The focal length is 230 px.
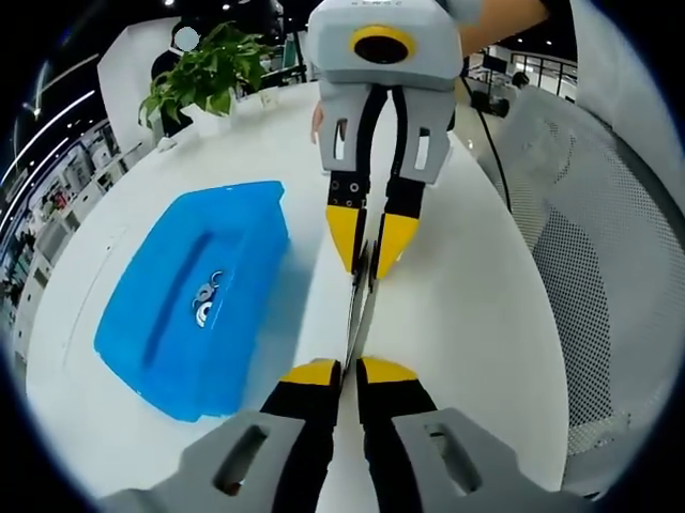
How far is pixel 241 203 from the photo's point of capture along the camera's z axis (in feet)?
0.56

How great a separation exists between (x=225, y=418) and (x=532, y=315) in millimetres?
224

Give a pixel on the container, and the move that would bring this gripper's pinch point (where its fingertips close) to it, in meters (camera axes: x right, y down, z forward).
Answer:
[162, 332], offset (-0.155, 0.003, 0.017)

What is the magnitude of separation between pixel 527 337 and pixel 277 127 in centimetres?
55.4

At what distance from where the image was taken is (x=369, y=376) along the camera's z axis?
0.293 ft

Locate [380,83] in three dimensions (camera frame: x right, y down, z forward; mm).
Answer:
(19, -99, 99)

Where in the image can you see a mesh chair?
(599, 246)

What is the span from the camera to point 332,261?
6.83 inches

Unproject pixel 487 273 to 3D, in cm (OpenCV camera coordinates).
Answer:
(11.2, 1.2, 15.5)

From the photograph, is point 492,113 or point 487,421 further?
point 492,113

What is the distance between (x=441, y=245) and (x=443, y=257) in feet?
0.04

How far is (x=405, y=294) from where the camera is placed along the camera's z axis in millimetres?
150

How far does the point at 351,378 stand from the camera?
0.382 ft

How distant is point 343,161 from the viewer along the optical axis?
0.418 feet

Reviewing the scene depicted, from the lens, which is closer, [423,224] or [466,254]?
[466,254]

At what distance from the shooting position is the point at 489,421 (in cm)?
8.6

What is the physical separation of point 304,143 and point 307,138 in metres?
0.03

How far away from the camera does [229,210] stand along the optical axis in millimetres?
178

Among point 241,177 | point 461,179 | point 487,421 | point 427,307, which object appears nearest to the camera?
point 487,421

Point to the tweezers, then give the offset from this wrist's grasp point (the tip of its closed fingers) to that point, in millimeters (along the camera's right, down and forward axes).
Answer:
(359, 305), offset (5, -27, 32)
